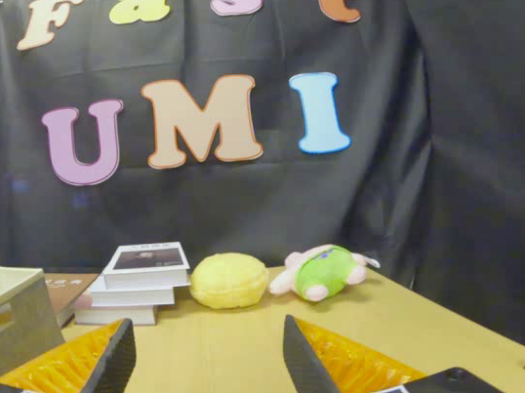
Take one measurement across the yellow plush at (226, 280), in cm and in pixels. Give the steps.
Real size ≈ 16.2 cm
Edge pixels: (190, 280), (268, 280)
Size in the image = 268 − 190 = 78 px
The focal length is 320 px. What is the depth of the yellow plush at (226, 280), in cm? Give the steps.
Depth = focal length × real size / size in the image = 320 × 16.2 / 78 = 66.5 cm
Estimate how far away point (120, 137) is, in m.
1.071
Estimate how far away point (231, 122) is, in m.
1.056
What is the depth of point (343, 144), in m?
1.036
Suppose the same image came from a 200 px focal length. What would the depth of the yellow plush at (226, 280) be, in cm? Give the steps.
Depth = focal length × real size / size in the image = 200 × 16.2 / 78 = 41.5 cm
